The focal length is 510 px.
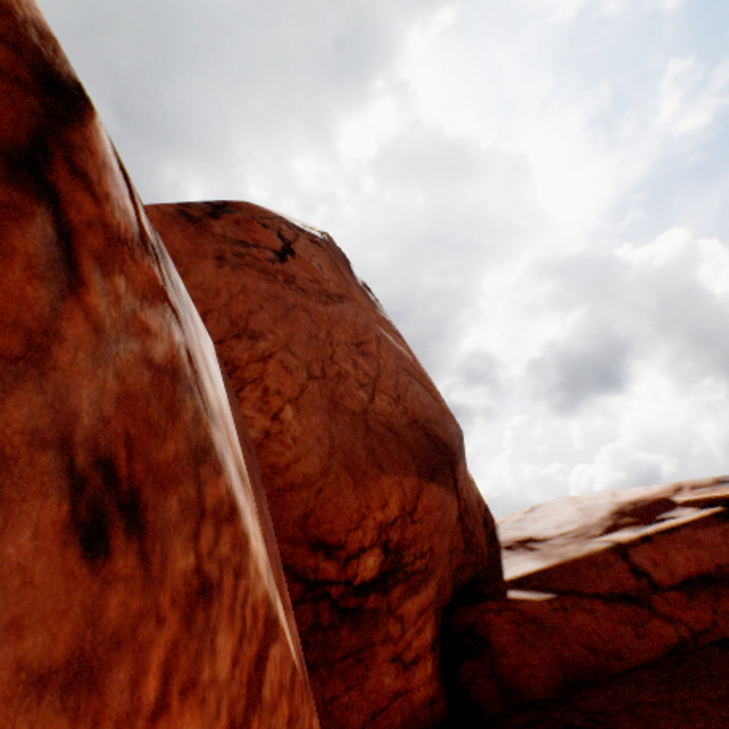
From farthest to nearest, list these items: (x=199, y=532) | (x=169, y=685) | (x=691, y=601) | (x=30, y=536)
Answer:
(x=691, y=601), (x=199, y=532), (x=169, y=685), (x=30, y=536)

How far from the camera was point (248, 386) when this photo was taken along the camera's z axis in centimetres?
805

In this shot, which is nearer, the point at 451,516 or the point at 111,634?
the point at 111,634

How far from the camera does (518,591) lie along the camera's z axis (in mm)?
11291

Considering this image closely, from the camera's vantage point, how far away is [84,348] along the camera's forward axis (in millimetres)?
1625

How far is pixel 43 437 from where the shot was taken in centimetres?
140

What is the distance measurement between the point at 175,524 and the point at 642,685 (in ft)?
33.9

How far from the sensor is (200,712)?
2084 millimetres

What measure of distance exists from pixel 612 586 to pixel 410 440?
5176mm

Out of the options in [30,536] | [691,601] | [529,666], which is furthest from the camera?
[691,601]

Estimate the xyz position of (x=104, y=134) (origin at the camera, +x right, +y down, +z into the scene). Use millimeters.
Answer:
(-1037, -916, 1885)

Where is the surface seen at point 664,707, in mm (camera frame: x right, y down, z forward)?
(4744, 5455, 8924)

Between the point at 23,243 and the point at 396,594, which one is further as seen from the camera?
the point at 396,594

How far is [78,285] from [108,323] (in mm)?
189

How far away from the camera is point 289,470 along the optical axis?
26.4ft

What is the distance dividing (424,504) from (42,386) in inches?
362

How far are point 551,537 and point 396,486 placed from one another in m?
6.05

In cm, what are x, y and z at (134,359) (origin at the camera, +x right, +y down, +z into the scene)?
(-90, -2, 191)

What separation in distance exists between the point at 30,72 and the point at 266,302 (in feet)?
24.5

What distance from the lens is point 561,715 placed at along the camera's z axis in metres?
8.99

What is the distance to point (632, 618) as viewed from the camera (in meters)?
10.7

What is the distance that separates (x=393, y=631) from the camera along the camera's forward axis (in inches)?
355

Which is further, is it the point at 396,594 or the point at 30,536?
the point at 396,594
